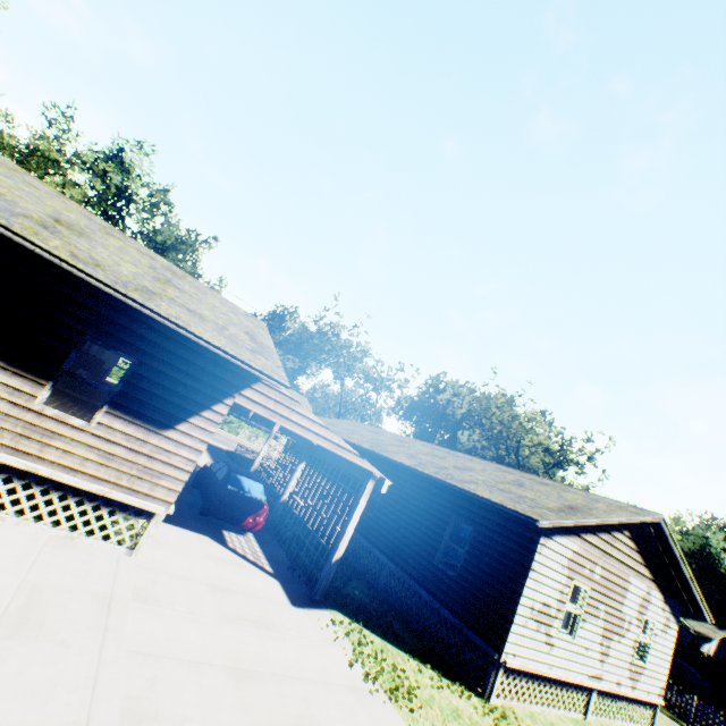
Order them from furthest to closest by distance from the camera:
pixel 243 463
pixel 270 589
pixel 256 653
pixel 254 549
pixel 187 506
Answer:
pixel 243 463 → pixel 187 506 → pixel 254 549 → pixel 270 589 → pixel 256 653

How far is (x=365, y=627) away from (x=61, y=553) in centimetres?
735

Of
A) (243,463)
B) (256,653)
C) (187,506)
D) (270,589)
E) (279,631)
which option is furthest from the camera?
(243,463)

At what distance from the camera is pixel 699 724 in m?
16.2

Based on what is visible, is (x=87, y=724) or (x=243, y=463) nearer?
(x=87, y=724)

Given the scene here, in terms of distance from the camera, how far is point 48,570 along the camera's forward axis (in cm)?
591

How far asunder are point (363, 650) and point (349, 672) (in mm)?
1264

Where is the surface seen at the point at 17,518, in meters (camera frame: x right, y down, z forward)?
(-6.33, 2.86, 6.65)

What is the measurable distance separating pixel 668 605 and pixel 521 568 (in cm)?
904

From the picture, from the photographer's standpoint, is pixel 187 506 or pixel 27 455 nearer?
pixel 27 455

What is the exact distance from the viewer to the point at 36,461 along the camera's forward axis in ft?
22.1

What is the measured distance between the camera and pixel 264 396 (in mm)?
8797

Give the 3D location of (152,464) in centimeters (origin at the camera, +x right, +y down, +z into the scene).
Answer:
(-443, 214, 764)

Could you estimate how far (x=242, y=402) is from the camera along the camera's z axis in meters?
8.53

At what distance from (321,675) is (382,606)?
574 centimetres

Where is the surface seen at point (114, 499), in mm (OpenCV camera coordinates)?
(-5053, 2774, 7367)

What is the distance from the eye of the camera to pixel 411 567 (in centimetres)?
1270

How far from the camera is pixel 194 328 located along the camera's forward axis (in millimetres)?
7074

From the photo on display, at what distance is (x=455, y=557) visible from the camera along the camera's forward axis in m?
21.9

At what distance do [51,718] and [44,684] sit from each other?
1.52ft

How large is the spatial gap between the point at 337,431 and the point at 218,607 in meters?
13.5

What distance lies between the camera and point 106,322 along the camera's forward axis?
7230mm
